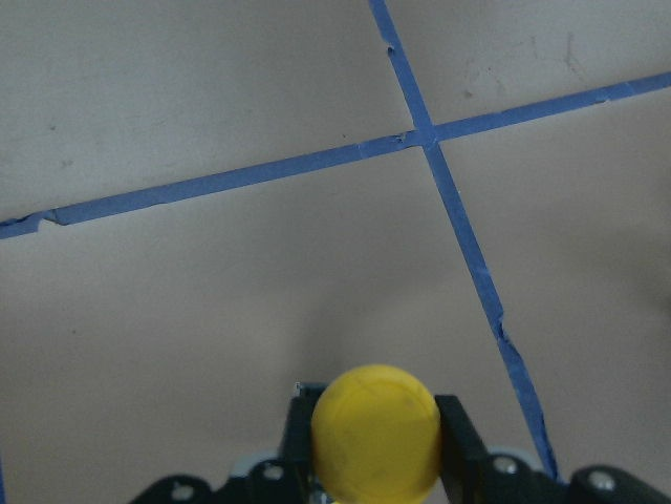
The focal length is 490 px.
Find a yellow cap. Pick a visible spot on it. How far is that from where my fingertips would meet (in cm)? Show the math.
Where the fingertips would meet: at (373, 427), depth ≈ 16.0 cm
Yellow cap: at (375, 417), depth ≈ 13.6 cm
Forward = object depth − fingertip depth = 13.6 − 16.0 = -2.4 cm
Right of the fingertips ≈ -0.1 cm
Down from the fingertips ≈ -1.2 cm
Distance = √(forward² + right² + down²) = √((-2.4)² + (-0.1)² + (-1.2)²) = 2.7 cm
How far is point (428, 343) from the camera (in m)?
0.24
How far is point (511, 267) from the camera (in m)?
0.26
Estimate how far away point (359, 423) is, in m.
0.14
